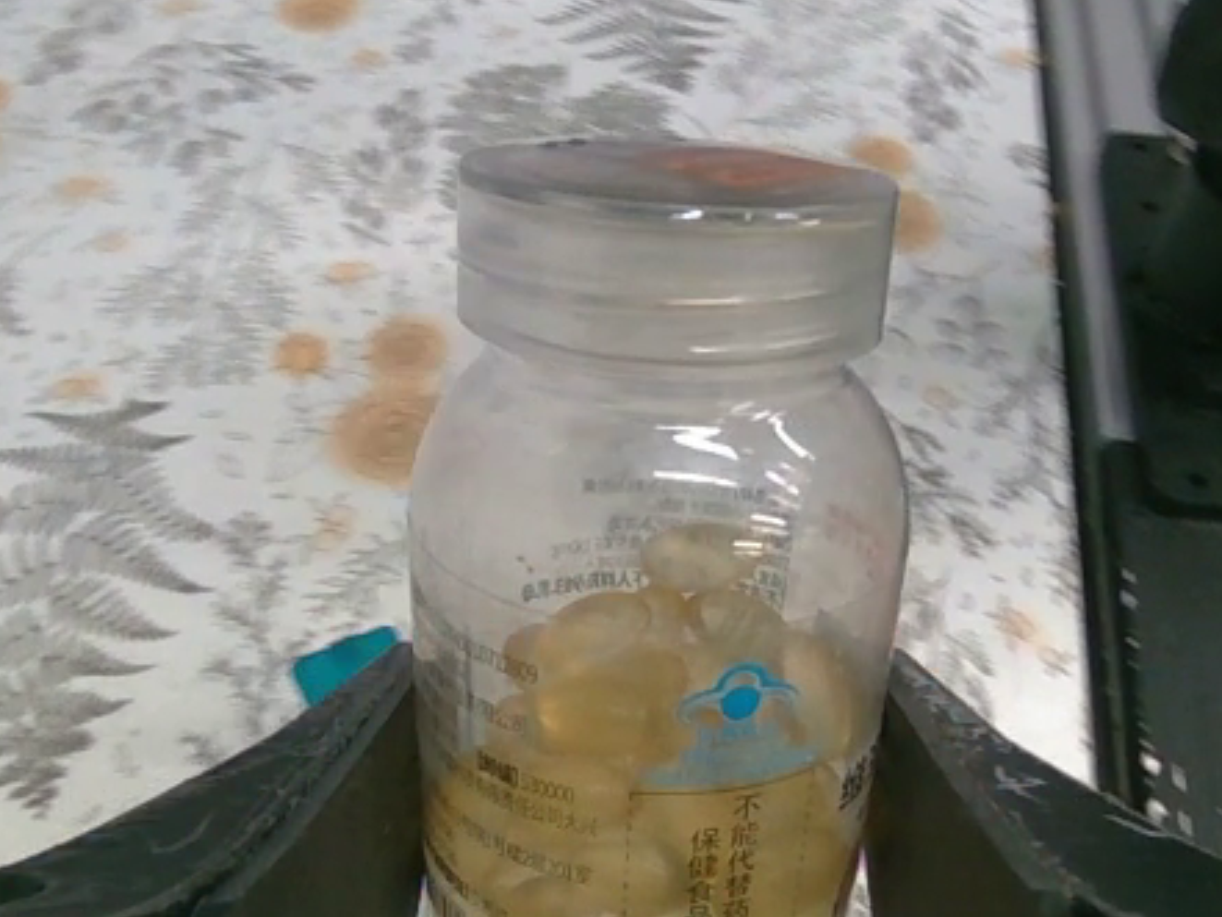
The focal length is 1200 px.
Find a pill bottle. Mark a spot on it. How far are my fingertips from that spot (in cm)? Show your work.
Where the fingertips would meet: at (644, 675), depth: about 14.9 cm
Pill bottle: at (660, 500), depth: about 9.8 cm
Ahead = object depth - fingertip depth = 9.8 - 14.9 = -5.1 cm
Right of the fingertips: about 0.2 cm
Down from the fingertips: about -2.1 cm
Straight-line distance = sqrt(ahead^2 + right^2 + down^2) = sqrt((-5.1)^2 + 0.2^2 + (-2.1)^2) = 5.5 cm
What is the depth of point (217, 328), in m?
0.450
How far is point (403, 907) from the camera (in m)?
0.122
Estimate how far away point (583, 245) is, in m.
0.090
